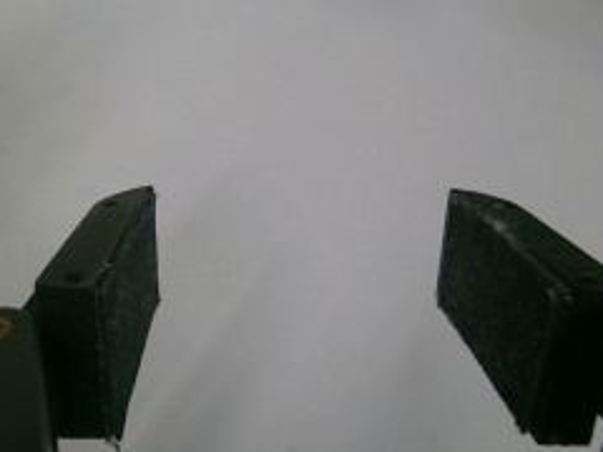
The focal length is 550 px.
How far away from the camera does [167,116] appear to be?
20.0 cm

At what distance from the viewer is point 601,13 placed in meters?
0.291

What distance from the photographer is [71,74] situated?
19.7 centimetres

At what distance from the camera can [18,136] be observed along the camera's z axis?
0.594ft

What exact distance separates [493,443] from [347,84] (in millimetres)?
143

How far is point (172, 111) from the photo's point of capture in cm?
20.2

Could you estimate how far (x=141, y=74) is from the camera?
8.09 inches

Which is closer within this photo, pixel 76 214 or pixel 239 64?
pixel 76 214

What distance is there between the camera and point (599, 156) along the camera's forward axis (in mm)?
248

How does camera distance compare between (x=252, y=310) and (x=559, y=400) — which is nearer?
(x=559, y=400)

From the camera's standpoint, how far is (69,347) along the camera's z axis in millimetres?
70

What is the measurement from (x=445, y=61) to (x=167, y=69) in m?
0.124

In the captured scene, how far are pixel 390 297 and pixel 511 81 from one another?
126 millimetres

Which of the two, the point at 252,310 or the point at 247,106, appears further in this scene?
the point at 247,106

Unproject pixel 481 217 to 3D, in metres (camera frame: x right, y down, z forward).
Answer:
(0.030, -0.002, 0.095)

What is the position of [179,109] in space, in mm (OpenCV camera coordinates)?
(-47, -44, 203)

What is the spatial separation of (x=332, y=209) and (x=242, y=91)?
0.196 ft

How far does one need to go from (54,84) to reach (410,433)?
0.173 metres

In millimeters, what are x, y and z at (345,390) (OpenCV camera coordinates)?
(13, 52, 174)

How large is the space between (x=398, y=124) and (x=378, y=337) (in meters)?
0.090

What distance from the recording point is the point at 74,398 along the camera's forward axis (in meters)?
0.072

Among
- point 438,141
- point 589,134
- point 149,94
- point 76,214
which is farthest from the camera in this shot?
point 589,134

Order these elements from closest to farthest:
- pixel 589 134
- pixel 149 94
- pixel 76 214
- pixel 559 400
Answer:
pixel 559 400 → pixel 76 214 → pixel 149 94 → pixel 589 134
